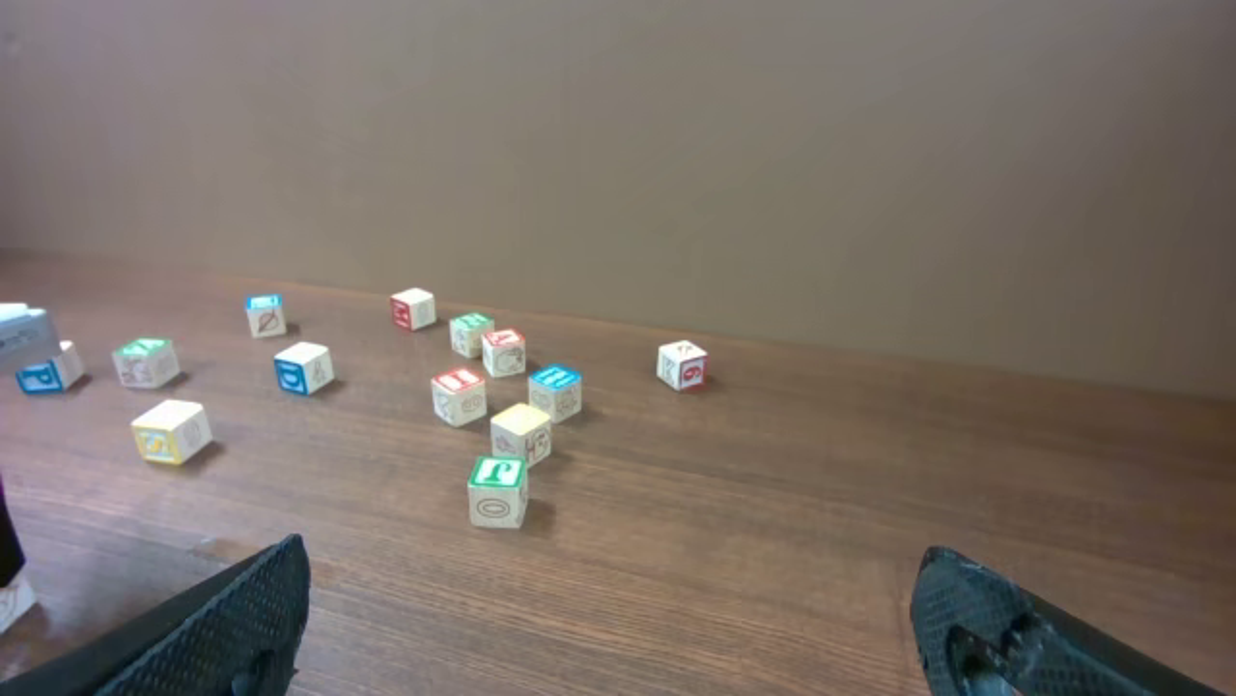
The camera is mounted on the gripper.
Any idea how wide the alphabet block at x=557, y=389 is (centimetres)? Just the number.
3.8

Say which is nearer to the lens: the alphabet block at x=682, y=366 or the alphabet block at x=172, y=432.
alphabet block at x=172, y=432

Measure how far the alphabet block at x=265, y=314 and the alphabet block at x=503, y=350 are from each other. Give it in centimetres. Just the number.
24.2

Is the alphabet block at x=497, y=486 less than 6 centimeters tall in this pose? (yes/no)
Yes

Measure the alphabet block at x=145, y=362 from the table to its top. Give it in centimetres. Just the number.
2.9

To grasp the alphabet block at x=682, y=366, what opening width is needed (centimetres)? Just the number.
4.0

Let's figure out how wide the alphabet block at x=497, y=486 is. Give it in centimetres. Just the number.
3.3

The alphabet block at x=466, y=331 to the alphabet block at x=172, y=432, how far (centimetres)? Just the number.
22.9

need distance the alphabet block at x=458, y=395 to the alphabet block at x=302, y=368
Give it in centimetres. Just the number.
13.4

